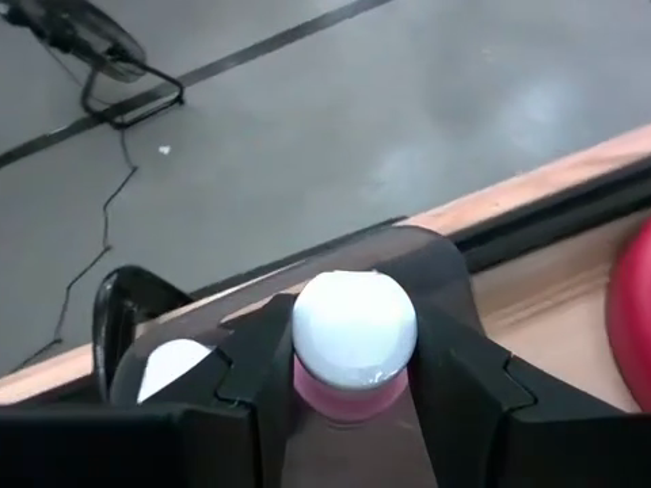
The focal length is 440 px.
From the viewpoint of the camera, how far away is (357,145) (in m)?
1.33

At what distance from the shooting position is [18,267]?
1400 mm

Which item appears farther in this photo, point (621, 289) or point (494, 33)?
point (494, 33)

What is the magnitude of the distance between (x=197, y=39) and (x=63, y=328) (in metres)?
1.17

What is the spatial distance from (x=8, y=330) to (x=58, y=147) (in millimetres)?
698

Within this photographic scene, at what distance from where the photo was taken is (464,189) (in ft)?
3.94

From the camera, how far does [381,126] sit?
1345 mm

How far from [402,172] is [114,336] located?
111.9cm

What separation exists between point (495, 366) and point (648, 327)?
159 millimetres

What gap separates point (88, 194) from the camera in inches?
57.82

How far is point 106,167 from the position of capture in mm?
1508

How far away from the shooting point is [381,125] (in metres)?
1.35

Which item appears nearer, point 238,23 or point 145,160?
point 145,160

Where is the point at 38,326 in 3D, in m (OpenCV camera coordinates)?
(-0.871, 0.249, 1.288)

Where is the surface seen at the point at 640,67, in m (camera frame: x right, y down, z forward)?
(0.879, -0.494, 1.255)

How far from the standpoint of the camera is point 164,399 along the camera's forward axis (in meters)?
0.06

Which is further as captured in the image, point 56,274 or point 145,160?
point 145,160
